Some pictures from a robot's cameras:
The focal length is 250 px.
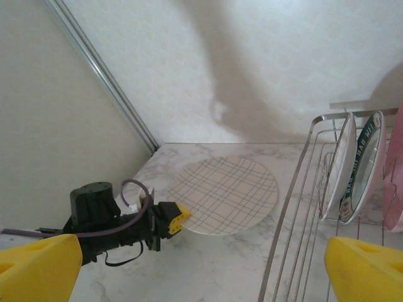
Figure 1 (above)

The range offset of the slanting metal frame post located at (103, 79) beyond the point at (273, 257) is 16 in.
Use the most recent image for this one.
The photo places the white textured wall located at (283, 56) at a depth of 20 in.
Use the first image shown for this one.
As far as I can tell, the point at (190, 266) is 20 in from the camera.
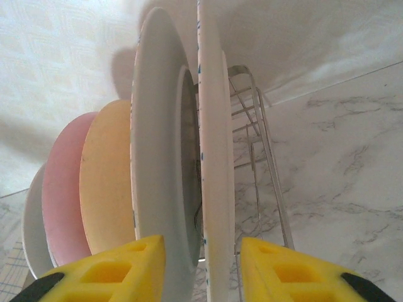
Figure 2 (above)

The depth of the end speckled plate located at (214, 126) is 4 in.
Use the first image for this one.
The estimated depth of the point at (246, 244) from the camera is 19 in.
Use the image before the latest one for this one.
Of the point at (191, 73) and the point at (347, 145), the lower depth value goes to the point at (347, 145).
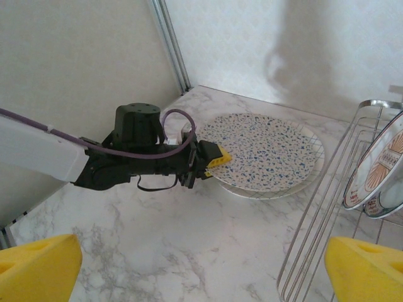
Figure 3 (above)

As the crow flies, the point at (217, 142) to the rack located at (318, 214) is 10 in.
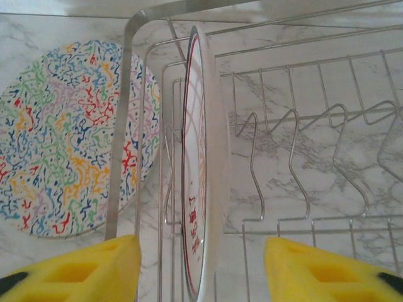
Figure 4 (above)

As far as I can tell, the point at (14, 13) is 16 in from the camera.
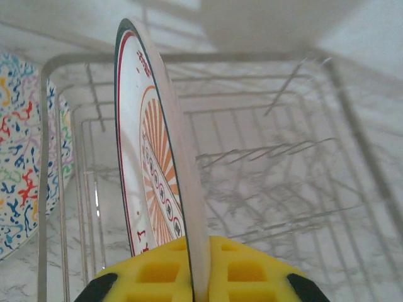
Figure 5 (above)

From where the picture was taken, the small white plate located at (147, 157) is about 7 in away.
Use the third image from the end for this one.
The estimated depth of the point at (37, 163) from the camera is 13 in.
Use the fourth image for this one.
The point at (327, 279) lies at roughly 3 in from the camera.
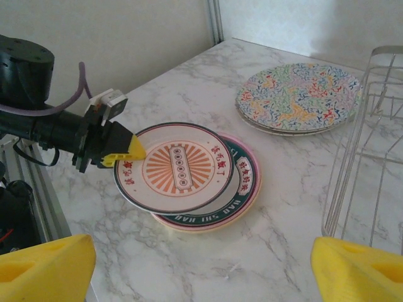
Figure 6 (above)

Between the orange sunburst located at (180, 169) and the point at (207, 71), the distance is 17 in.
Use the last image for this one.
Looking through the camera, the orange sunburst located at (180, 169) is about 15 in away.
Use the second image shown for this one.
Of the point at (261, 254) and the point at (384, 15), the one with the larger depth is the point at (384, 15).
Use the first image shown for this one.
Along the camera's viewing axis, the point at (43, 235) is 15 in out.
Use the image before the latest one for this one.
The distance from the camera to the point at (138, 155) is 7 in.
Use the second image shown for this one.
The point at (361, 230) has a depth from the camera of 9 in.
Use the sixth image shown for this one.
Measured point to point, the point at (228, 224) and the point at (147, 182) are 5 in apart.
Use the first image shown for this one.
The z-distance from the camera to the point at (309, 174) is 21 in.
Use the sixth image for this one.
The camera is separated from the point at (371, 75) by 22 in.
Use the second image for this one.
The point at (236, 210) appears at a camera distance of 13 in.
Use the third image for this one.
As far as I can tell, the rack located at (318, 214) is 17 in from the camera.
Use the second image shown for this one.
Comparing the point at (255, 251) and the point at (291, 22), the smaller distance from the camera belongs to the point at (255, 251).
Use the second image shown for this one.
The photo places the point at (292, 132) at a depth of 13 in.
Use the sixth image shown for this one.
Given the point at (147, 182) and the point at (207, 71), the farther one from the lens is the point at (207, 71).
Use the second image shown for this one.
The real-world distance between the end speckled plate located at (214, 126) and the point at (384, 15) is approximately 11 in.
